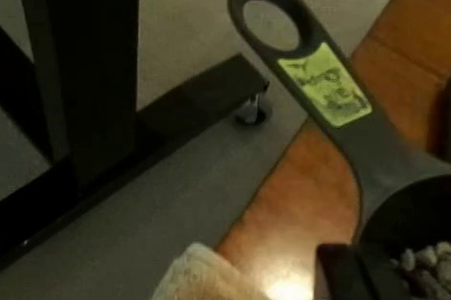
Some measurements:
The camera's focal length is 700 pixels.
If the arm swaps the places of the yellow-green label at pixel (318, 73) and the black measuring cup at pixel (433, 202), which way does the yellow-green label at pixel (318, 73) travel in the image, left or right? Right.
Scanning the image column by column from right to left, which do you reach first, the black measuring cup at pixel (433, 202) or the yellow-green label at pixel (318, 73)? The black measuring cup.
